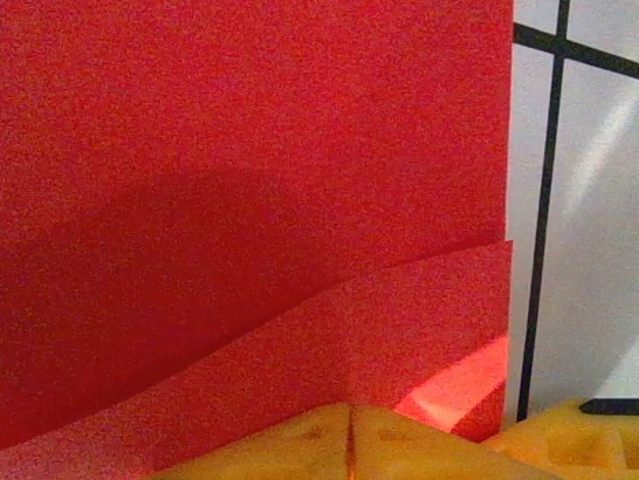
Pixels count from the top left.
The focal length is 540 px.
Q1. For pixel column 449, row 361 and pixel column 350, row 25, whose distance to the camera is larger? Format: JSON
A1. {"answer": "pixel column 449, row 361"}

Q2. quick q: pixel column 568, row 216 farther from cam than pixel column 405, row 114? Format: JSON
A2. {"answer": true}

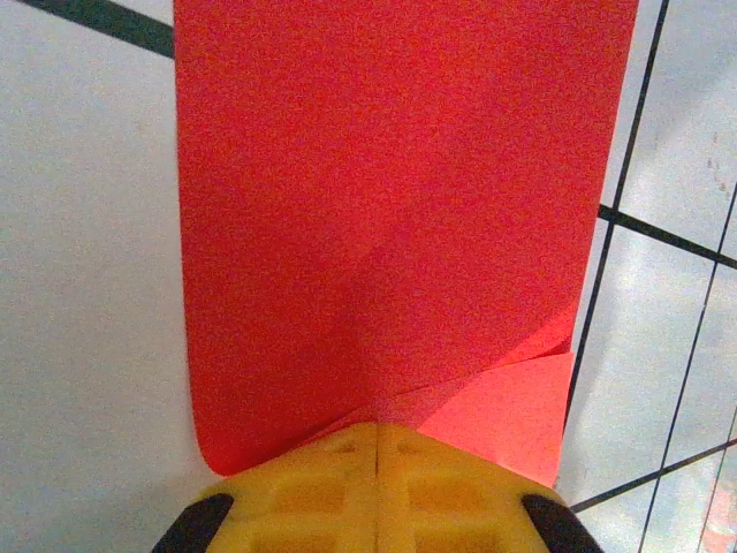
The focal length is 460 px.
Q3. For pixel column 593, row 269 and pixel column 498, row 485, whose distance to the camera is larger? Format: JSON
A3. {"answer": "pixel column 593, row 269"}

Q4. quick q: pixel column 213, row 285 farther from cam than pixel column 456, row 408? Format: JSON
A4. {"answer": false}

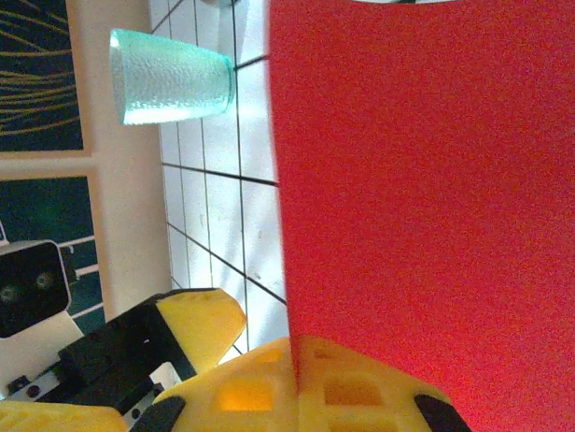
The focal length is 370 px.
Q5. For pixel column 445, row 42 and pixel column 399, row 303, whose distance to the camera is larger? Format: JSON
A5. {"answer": "pixel column 399, row 303"}

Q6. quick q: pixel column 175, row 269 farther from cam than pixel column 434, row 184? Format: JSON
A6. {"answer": true}

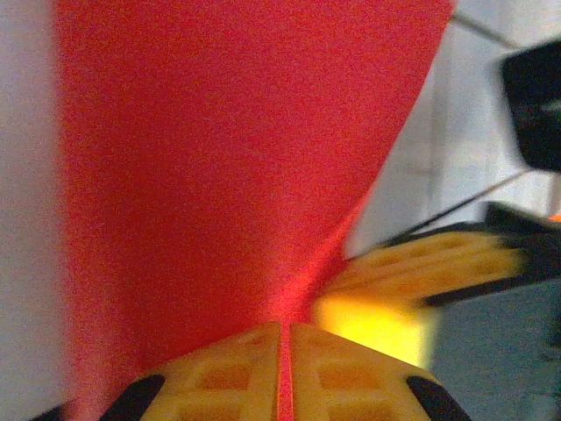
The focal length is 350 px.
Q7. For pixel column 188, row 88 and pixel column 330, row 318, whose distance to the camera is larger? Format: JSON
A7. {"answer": "pixel column 330, row 318"}

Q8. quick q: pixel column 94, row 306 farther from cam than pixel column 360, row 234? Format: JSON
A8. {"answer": false}

